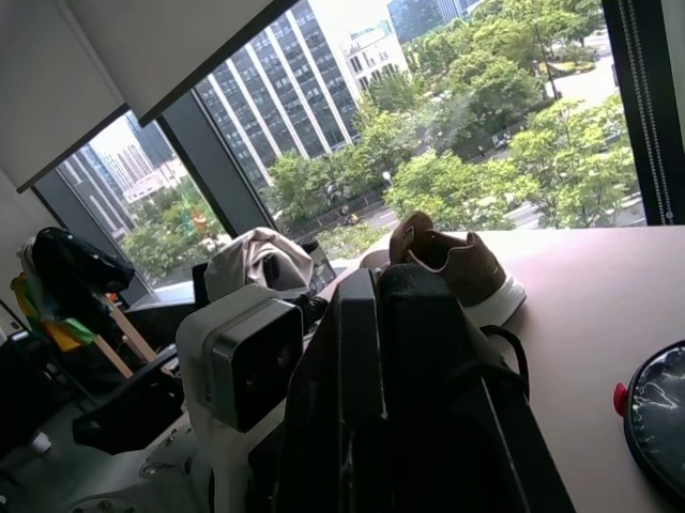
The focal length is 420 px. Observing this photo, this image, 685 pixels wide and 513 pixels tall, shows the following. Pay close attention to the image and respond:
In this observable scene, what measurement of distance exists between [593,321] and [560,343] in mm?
45

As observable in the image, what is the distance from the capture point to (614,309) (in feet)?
1.471

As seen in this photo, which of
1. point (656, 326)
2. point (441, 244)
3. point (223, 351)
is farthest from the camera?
point (441, 244)

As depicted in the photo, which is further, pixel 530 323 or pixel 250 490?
pixel 530 323

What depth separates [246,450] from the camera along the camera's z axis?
0.564 ft

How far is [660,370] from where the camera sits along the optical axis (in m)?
0.343

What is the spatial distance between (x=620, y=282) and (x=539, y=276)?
9.7cm

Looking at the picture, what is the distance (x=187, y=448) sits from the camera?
0.203 m

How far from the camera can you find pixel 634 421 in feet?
1.058

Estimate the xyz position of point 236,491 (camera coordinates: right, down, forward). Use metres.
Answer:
(-0.043, 0.096, 0.171)

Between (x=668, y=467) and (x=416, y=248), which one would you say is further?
(x=416, y=248)

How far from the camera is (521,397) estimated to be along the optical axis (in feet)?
0.205

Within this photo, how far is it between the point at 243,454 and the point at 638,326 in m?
0.413

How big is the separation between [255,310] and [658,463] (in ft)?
1.019

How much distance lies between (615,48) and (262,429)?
0.754 m

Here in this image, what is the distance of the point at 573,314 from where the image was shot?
472mm

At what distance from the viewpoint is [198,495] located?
19.1cm

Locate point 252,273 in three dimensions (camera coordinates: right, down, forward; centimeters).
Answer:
(-18.8, 3.7, 89.7)

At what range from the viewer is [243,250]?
92.8cm

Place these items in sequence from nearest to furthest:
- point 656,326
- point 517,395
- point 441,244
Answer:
point 517,395
point 656,326
point 441,244

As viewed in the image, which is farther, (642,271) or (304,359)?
(642,271)

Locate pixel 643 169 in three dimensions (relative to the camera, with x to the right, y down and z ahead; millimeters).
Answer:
(493, -141, 681)

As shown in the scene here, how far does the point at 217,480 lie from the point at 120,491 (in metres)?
0.066
